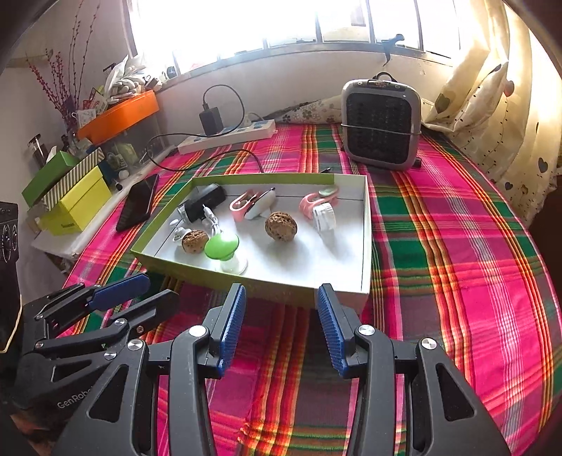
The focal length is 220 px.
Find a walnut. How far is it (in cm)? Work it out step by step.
Pixel: (280, 223)
Endpoints: (265, 223), (296, 229)
Size in the image = √((296 - 265)² + (229 - 223)²) = 32 px
Actual size ≈ 3.1 cm
Distance = focal length × actual size / size in the image = 220 × 3.1 / 32 = 21.3 cm
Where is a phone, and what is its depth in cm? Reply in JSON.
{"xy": [135, 211], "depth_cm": 31.9}
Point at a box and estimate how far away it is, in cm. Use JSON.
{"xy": [285, 273], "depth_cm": 19.4}
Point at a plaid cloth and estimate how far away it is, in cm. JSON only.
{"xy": [459, 276], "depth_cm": 15.0}
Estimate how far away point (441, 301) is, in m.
0.14
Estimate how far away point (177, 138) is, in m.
0.61
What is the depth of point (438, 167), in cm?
28.2
